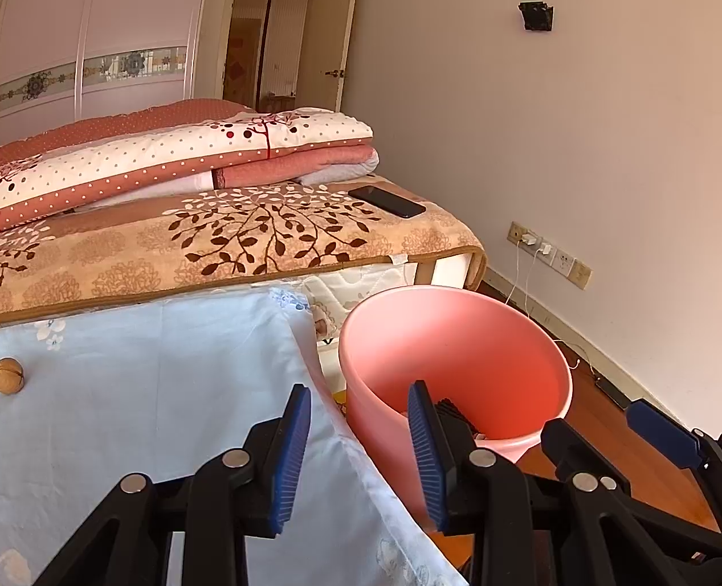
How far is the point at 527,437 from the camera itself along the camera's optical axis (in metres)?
0.217

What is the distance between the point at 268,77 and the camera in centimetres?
298.0

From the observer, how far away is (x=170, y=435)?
0.224m

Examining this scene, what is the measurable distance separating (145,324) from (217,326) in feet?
0.266

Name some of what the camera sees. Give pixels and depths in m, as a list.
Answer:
- pale blue cloth [130,410]: 0.233 m

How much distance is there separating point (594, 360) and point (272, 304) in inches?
49.27

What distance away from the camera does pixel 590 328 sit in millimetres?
1136

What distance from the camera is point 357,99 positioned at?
90.09 inches

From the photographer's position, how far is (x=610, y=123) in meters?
0.911

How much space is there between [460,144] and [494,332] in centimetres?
147.0

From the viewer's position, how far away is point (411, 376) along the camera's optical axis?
439 millimetres

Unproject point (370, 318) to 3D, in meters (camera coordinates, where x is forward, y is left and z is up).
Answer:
(0.357, -0.010, -0.026)

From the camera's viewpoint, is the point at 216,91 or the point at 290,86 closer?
the point at 216,91

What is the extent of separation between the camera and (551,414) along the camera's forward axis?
26.8 centimetres

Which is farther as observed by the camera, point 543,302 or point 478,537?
point 543,302

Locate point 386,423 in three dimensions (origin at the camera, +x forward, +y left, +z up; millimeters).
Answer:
(235, -18, -92)

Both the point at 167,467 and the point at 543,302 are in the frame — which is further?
the point at 543,302

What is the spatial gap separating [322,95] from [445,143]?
1.468 m
